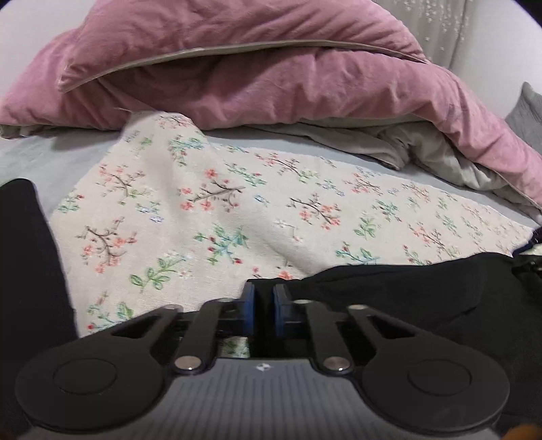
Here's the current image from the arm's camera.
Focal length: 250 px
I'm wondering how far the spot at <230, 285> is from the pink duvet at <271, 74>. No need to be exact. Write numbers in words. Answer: Thirty centimetres.
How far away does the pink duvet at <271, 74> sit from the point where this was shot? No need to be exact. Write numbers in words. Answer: Thirty-one centimetres.
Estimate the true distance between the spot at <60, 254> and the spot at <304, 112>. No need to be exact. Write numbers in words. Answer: Thirty-five centimetres.
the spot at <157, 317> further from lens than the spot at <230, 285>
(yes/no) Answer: No.
